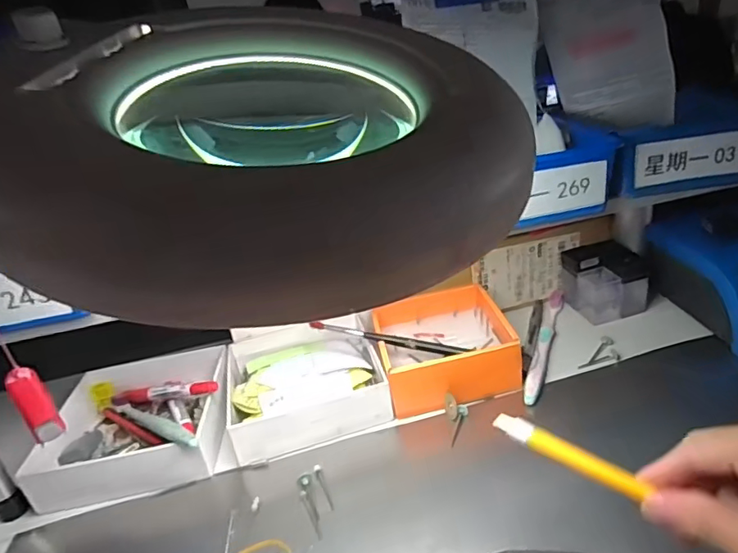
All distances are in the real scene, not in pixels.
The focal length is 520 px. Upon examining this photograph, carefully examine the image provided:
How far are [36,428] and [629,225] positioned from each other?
0.55 meters

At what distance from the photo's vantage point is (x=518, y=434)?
0.974 feet

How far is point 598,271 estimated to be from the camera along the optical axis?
537mm

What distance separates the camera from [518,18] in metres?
0.54

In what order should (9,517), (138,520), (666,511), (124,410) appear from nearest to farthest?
(666,511) < (138,520) < (9,517) < (124,410)

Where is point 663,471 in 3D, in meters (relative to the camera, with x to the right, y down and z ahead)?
(0.148, 0.098, 0.252)

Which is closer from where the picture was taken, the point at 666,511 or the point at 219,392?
the point at 666,511

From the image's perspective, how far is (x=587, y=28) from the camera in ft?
1.83

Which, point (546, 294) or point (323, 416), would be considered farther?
point (546, 294)

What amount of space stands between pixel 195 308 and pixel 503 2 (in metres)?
0.51

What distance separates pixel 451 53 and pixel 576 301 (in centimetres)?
38.1

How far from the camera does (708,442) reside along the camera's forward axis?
0.24 meters

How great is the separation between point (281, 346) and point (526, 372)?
0.812 feet

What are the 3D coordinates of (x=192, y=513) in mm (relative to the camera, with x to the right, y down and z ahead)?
(-133, 182, 434)

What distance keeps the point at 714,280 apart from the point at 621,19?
12.43 inches

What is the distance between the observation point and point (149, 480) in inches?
17.18

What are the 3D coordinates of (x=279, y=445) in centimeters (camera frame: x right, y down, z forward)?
(-7.0, 13.6, 44.3)

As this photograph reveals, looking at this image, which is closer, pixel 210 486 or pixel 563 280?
pixel 210 486

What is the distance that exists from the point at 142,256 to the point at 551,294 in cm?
48.7

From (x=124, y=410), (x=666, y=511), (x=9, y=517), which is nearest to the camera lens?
(x=666, y=511)

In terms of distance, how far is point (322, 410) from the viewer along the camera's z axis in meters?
0.45

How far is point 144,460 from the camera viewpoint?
1.428ft

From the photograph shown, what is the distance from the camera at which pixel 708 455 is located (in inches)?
9.24
